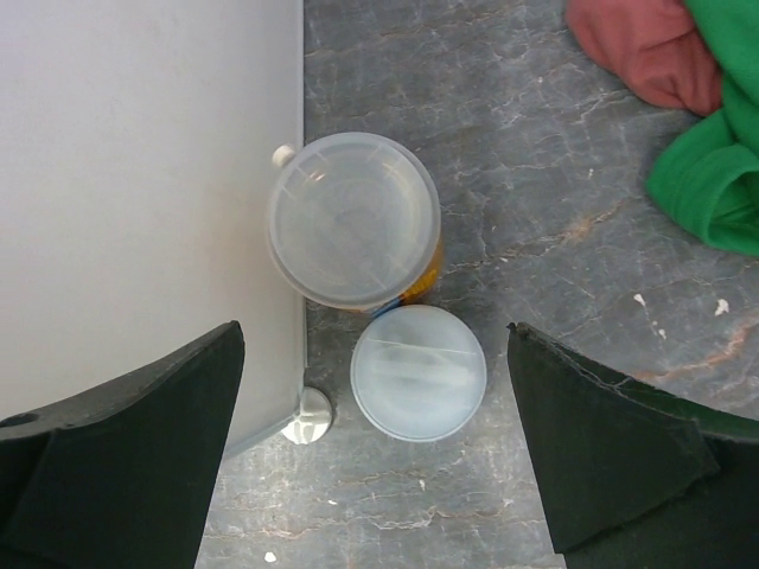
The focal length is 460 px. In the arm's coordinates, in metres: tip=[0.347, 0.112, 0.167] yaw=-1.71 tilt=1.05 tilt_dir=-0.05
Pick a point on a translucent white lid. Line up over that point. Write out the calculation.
Translucent white lid: pixel (418, 366)
Where the gripper would land: (398, 345)
Gap right in the image ≈ 0.010 m
Gap up in the image ≈ -0.011 m
Image right, in the arm's axes = (cos(yaw), sin(yaw)) = (cos(-1.71), sin(-1.71)) = (-0.139, -0.990)
Image up, in the arm's axes = (-sin(yaw), cos(yaw)) = (0.990, -0.139)
Move = gap right × image right + gap up × image up = 0.010 × (-0.139, -0.990) + (-0.011) × (0.990, -0.139) = (-0.012, -0.008) m
Target = tip + move = (0.347, 0.112) + (-0.012, -0.008) = (0.335, 0.104) m
Length of the move = √((-0.012)² + (-0.008)²) = 0.014 m
Lined up before the move (within 0.02 m)? 0.014 < 0.02, so yes
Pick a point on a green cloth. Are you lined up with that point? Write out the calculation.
Green cloth: pixel (705, 177)
Where the gripper would land: (398, 345)
Gap right in the image ≈ 0.167 m
Gap up in the image ≈ 0.091 m
Image right, in the arm's axes = (cos(yaw), sin(yaw)) = (cos(-1.71), sin(-1.71)) = (-0.139, -0.990)
Image up, in the arm's axes = (-sin(yaw), cos(yaw)) = (0.990, -0.139)
Move = gap right × image right + gap up × image up = 0.167 × (-0.139, -0.990) + 0.091 × (0.990, -0.139) = (0.067, -0.178) m
Target = tip + move = (0.347, 0.112) + (0.067, -0.178) = (0.414, -0.066) m
Length of the move = √(0.067² + (-0.178)²) = 0.190 m
Lined up (within 0.02 m)? 0.190 ≥ 0.02, so no
